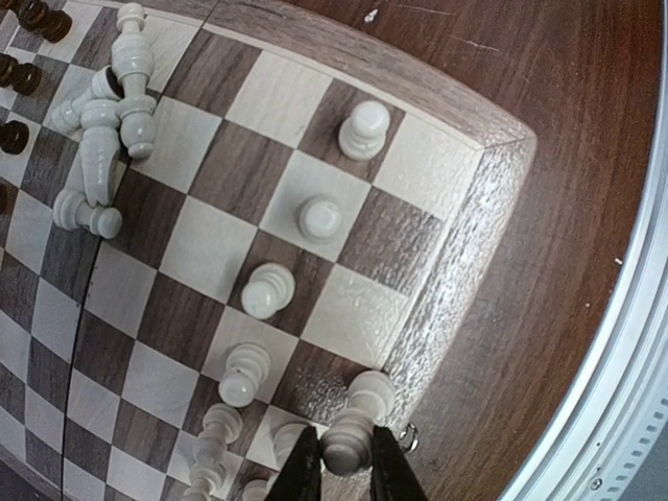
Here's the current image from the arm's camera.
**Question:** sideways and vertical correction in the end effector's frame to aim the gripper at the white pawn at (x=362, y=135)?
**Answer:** 0.004 m right and 0.080 m up.

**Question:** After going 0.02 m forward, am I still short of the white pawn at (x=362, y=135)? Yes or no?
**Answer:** Yes.

